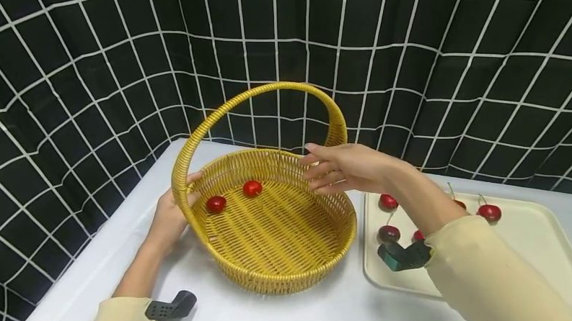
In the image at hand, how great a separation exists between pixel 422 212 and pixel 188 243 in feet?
1.151

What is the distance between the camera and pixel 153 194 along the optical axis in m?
0.613

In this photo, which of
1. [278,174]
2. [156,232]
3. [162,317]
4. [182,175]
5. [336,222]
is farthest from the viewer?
[278,174]

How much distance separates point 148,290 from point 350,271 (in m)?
0.276

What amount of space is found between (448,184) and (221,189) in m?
0.394

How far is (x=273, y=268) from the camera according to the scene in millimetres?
494

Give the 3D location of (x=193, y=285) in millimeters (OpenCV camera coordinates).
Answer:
(-132, 197, 481)

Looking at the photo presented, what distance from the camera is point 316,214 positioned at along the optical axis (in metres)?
0.575

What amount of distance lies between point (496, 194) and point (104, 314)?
61.3cm

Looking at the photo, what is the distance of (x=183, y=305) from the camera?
0.419 meters

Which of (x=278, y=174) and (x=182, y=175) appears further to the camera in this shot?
(x=278, y=174)

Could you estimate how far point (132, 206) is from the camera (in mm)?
591

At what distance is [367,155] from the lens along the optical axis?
412 mm

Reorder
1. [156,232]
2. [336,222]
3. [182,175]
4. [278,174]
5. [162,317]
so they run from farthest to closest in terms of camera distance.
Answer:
[278,174], [336,222], [156,232], [162,317], [182,175]

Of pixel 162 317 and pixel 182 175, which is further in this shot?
pixel 162 317

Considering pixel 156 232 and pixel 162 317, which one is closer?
pixel 162 317

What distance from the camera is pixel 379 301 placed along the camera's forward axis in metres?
0.463

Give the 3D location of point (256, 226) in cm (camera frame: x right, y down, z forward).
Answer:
(-4.8, 12.0, 55.5)

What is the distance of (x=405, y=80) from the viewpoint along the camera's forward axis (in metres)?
0.564

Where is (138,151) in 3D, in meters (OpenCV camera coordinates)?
(-0.306, -0.020, 0.700)

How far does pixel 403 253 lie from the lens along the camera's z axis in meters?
0.369

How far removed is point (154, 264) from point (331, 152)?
27.8cm

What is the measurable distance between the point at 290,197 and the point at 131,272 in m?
0.286
